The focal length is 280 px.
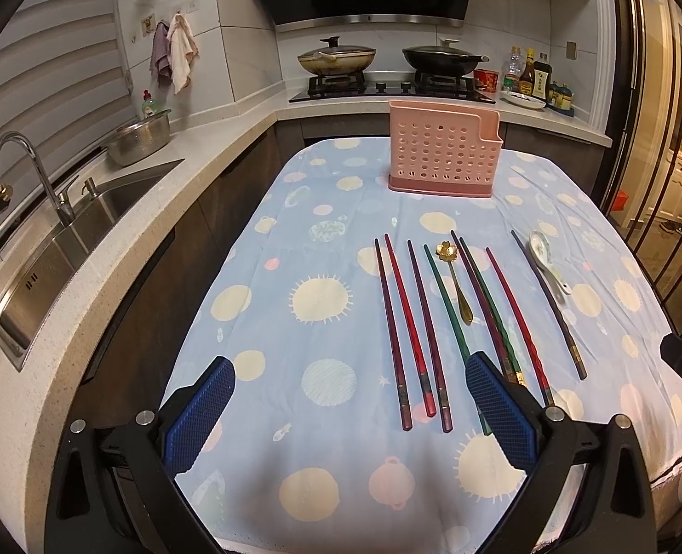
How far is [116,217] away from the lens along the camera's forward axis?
638 mm

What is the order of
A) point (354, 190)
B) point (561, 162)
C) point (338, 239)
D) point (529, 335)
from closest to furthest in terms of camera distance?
point (529, 335) < point (338, 239) < point (354, 190) < point (561, 162)

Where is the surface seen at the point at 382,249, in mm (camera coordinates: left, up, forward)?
(-52, 34, 354)

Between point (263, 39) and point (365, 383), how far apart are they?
1386 millimetres

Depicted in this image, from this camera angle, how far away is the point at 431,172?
41.9cm

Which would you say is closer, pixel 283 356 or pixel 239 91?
pixel 283 356

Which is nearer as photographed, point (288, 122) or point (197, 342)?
point (197, 342)

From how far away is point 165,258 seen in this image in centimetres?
41.5

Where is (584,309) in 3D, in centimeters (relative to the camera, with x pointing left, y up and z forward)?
(-30.2, -4.2, 25.3)

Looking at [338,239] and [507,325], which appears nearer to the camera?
[507,325]

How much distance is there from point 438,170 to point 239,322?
36.7cm

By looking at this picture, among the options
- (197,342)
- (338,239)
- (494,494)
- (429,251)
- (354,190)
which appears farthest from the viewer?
(354,190)

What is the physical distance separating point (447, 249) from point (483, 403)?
0.27 metres

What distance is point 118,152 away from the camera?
2.064 ft

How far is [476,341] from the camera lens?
0.25m

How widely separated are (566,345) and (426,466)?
0.20 meters

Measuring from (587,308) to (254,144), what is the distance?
833 millimetres

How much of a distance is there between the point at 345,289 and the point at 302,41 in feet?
4.60

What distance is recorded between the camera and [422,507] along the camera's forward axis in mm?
153

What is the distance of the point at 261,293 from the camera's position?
0.32 m

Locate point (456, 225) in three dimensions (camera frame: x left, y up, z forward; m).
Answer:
(-0.166, 0.074, 0.380)

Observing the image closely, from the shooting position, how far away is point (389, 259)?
34.1cm

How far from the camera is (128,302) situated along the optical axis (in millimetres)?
318
